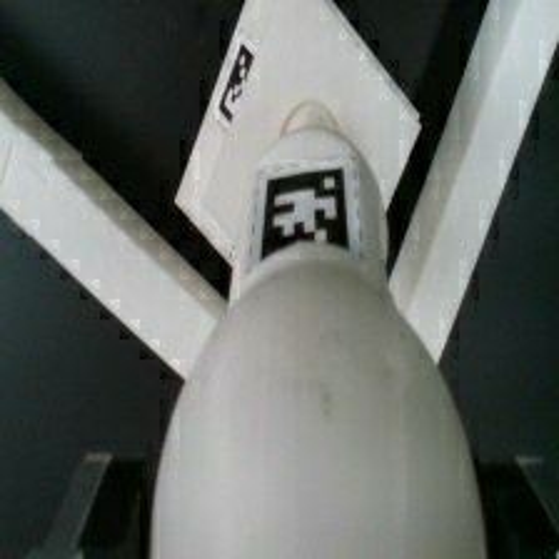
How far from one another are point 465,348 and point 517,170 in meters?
0.059

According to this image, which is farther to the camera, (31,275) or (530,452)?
(530,452)

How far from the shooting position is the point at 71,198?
6.54 inches

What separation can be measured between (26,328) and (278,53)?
0.148 m

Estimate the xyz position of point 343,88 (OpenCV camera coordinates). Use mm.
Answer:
(25, -44, 164)

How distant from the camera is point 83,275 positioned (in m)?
0.169

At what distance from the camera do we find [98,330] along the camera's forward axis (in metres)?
0.202

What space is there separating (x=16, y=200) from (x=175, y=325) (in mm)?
71

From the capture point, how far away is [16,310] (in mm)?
198

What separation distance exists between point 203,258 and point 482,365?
15.4 centimetres

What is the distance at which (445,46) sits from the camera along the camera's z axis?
199 millimetres

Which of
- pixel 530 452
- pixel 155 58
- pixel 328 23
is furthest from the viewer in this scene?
pixel 530 452

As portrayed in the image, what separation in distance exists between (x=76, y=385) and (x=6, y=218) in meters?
0.057

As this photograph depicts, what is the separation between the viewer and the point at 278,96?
16.5 cm

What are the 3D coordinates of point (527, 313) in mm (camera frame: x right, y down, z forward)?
(133, 12, 216)

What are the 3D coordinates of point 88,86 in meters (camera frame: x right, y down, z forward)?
(-0.094, -0.051, 0.191)

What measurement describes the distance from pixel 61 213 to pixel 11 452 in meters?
0.090

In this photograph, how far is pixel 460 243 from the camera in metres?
0.176

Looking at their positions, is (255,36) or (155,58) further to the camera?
(155,58)

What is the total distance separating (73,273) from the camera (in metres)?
0.169

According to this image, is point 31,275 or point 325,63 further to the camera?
point 31,275

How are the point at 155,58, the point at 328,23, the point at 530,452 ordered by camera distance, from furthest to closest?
the point at 530,452, the point at 155,58, the point at 328,23

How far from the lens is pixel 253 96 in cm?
16.7
